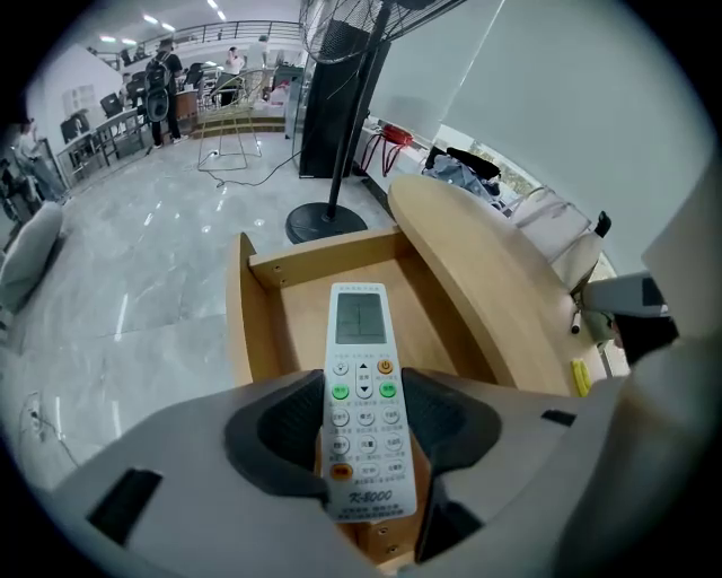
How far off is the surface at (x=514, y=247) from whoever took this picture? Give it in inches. ~10.1 in
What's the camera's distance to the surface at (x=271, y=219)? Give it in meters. ~0.778 m
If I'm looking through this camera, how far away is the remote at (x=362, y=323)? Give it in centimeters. ~10.7 cm
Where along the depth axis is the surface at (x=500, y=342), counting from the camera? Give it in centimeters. ~11.3 cm
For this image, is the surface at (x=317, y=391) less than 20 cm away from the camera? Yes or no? Yes
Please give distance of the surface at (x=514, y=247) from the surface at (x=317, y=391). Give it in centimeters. ~38.7 cm
